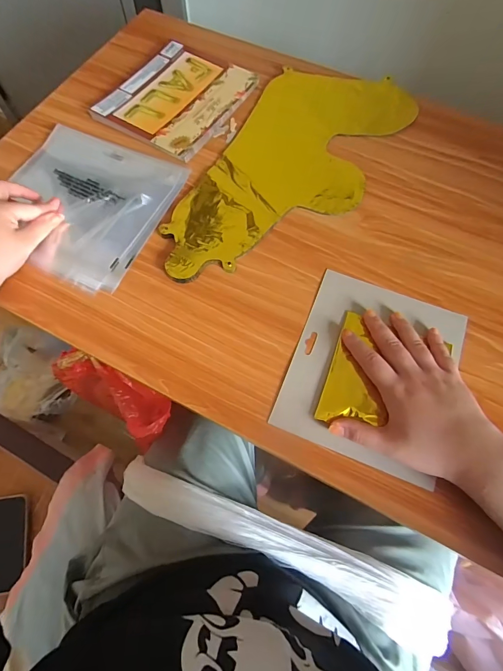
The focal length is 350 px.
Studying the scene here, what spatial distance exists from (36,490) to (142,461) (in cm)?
23.6

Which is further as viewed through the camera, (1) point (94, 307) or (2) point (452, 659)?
(2) point (452, 659)

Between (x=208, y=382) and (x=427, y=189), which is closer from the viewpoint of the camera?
(x=208, y=382)

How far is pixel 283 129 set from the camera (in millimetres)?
491

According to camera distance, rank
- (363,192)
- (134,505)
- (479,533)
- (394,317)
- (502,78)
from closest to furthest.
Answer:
(479,533), (394,317), (363,192), (134,505), (502,78)

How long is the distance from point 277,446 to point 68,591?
382 mm

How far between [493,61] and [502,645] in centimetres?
130.6

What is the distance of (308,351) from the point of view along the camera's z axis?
37.4 cm

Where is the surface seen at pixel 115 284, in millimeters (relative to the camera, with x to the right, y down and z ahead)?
(-158, -60, 405)

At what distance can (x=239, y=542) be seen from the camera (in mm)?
467

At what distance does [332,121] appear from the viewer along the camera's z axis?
0.49m

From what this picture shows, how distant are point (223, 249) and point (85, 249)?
0.17 metres

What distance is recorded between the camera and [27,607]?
0.51 meters

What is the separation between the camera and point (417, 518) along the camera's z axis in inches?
12.70

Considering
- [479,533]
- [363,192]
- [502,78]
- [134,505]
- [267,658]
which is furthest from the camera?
[502,78]

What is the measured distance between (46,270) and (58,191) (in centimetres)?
11.6

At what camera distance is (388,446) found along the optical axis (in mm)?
318

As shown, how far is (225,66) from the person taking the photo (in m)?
0.53

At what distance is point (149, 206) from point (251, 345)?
0.23 metres

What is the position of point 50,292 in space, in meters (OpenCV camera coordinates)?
(-0.228, -0.049, 0.397)

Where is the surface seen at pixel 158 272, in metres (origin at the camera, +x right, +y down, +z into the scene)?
(-0.110, -0.075, 0.412)

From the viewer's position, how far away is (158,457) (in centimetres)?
54.9

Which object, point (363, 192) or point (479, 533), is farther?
point (363, 192)
